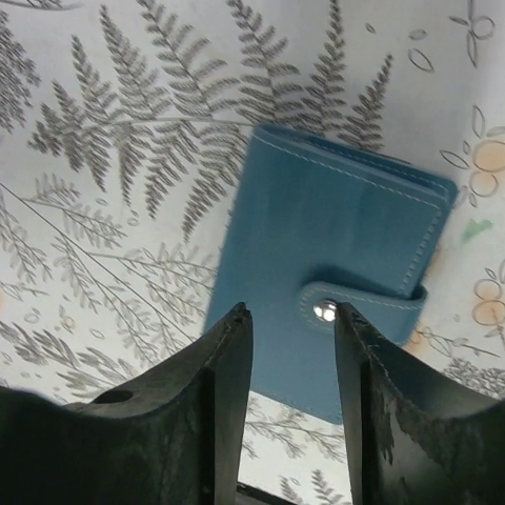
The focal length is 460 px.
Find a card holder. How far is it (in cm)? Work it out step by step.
Position in the image: (340, 221)
Opposite edges: (223, 249), (421, 308)
Size in pixels = √((421 - 223)² + (308 - 249)²) = 207 px
True size ≈ 7.7 cm
Distance from the camera = focal length · true size / size in pixels = 460 · 7.7 / 207 = 17.1 cm
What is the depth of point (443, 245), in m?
0.17
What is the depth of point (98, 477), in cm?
4.4
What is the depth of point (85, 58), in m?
0.18
